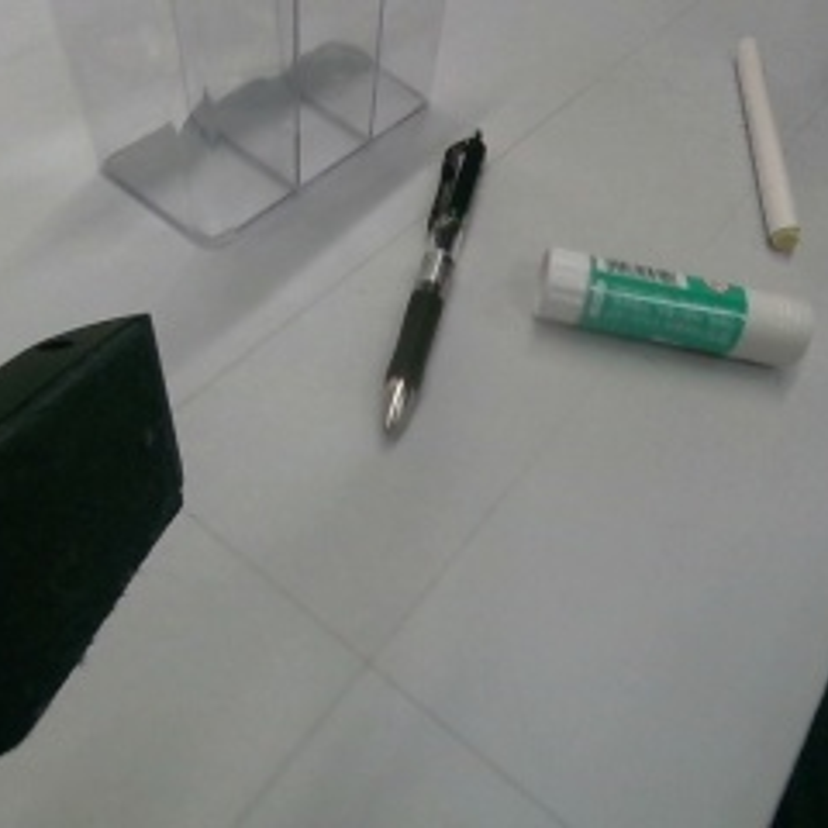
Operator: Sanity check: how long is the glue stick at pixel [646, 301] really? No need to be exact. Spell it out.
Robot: Nine centimetres.
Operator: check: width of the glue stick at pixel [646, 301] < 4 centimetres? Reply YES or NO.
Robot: YES.
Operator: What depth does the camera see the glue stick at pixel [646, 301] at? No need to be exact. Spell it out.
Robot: Twenty-five centimetres.
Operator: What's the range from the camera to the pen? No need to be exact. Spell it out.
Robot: Thirty centimetres.
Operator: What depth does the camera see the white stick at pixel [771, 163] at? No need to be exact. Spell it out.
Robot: Thirty-three centimetres.
